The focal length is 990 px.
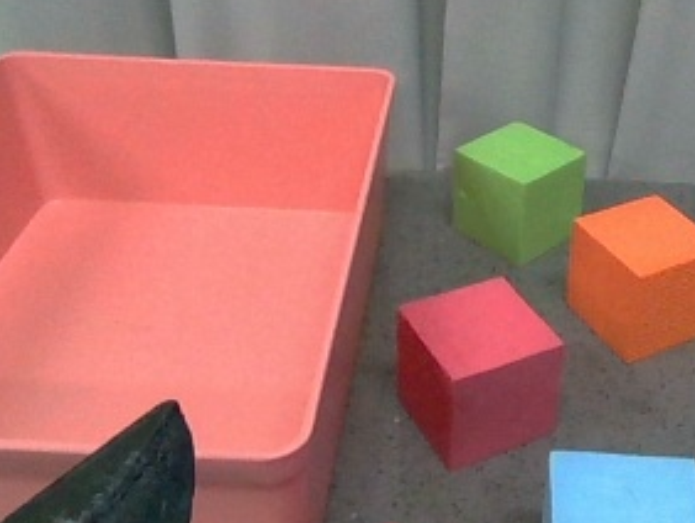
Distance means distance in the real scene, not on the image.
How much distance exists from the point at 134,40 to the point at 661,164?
15.03 inches

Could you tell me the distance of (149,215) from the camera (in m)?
0.668

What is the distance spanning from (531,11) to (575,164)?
0.365 feet

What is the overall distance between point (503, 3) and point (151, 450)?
58.6 centimetres

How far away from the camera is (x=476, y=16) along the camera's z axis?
642mm

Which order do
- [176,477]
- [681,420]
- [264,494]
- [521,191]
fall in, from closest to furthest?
[176,477] < [264,494] < [681,420] < [521,191]

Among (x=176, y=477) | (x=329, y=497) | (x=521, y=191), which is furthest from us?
(x=521, y=191)

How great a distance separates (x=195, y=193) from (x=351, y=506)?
288mm

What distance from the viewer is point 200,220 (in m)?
0.664

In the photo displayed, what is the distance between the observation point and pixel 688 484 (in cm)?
37.7

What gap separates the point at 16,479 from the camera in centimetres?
36.4

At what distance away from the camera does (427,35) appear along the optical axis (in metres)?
0.680

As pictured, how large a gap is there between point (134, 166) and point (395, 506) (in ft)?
1.048

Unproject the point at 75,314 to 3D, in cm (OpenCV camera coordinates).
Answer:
(-15.1, 3.0, 58.8)

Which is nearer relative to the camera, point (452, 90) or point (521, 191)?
point (521, 191)

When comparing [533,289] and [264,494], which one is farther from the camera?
[533,289]

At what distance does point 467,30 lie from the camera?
25.53 inches

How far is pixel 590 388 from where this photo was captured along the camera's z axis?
1.693ft

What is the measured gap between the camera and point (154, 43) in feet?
2.363

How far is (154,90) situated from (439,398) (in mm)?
295

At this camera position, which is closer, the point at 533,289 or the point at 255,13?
the point at 533,289

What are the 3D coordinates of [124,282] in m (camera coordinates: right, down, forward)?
(-0.129, 0.012, 0.610)

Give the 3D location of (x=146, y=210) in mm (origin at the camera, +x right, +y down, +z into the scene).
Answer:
(-129, -33, 674)
